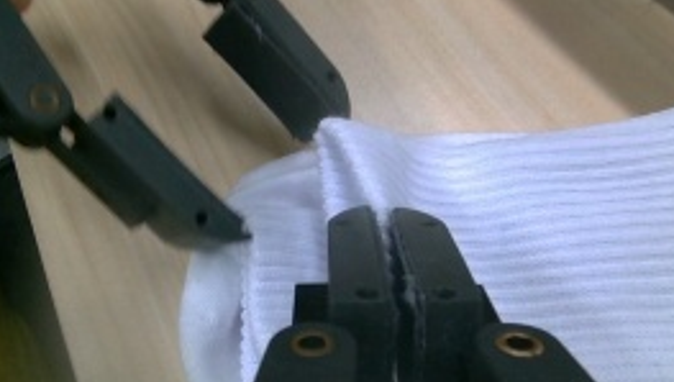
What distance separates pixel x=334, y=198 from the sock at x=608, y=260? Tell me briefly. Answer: Somewhere around 6.6 centimetres.
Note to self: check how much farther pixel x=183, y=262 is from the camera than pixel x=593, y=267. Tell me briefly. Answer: About 3.5 centimetres.
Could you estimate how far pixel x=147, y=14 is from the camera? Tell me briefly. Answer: Estimated at 21.7 centimetres.
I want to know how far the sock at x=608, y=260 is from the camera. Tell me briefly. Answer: Roughly 12.9 centimetres.
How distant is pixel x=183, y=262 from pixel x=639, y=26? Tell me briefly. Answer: Somewhere around 15.3 centimetres.
